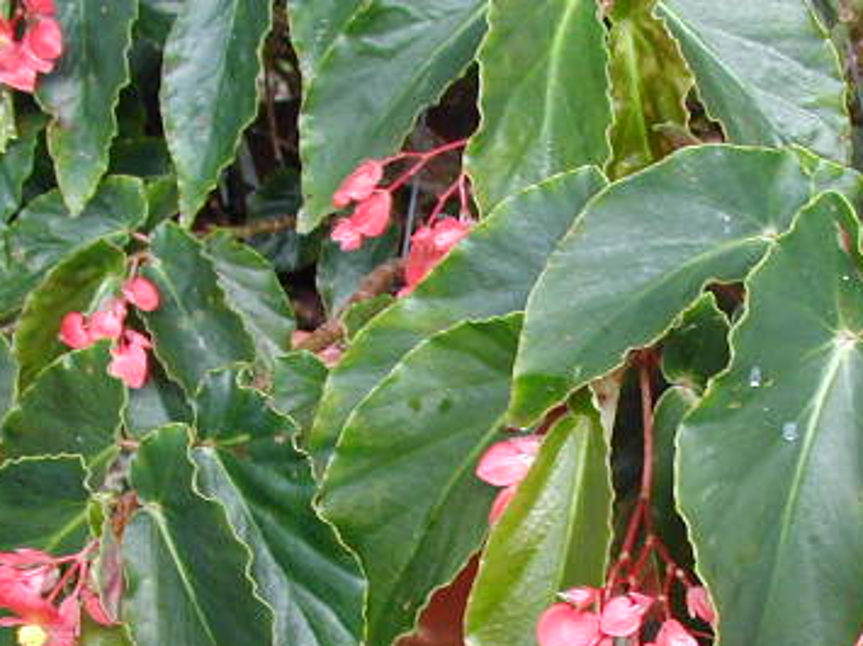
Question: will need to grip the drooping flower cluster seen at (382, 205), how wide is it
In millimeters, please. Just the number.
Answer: 55

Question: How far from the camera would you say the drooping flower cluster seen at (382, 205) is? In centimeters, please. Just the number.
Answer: 89.8

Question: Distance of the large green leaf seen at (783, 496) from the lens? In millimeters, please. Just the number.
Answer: 727

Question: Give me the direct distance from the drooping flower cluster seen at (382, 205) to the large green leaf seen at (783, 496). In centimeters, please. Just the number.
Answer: 25.5

